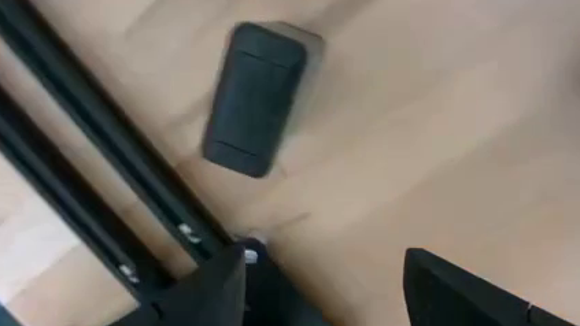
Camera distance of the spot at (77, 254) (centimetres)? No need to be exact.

31 centimetres

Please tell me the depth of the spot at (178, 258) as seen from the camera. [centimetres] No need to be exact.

29 centimetres

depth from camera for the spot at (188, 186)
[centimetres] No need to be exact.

28 centimetres

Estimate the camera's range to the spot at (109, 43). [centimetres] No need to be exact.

26 centimetres

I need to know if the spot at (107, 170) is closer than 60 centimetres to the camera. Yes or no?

yes

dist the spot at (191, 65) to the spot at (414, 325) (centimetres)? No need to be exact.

20 centimetres

